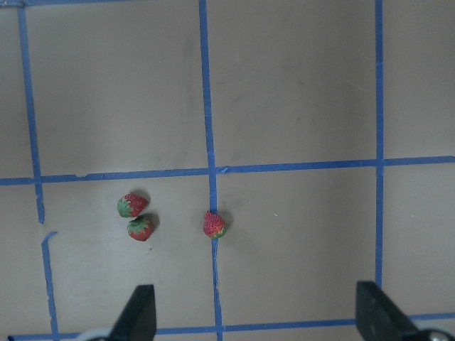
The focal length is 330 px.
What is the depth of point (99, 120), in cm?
45.4
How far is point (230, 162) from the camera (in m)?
0.463
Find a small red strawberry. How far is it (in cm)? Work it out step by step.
Location: (214, 223)
Edges: (214, 214), (214, 238)
Size in the image = 238 - 214 = 24 px
Physical size ≈ 3.3 cm
Depth = focal length × physical size / size in the image = 330 × 3.3 / 24 = 45.4 cm
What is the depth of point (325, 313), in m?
0.490
